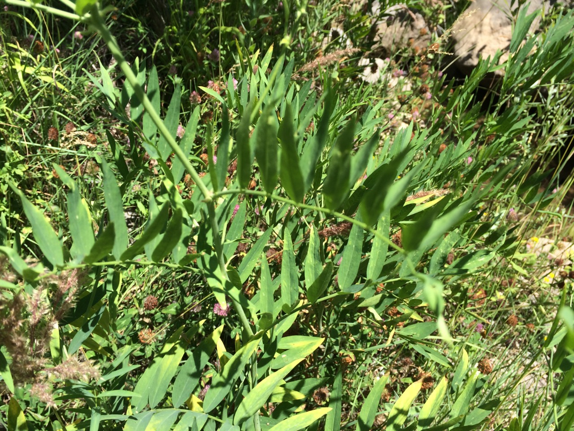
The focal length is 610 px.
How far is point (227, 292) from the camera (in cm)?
40.7
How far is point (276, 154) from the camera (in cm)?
34.6
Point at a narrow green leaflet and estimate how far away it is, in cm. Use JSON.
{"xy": [290, 158], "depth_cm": 34.0}
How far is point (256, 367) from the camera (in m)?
0.51
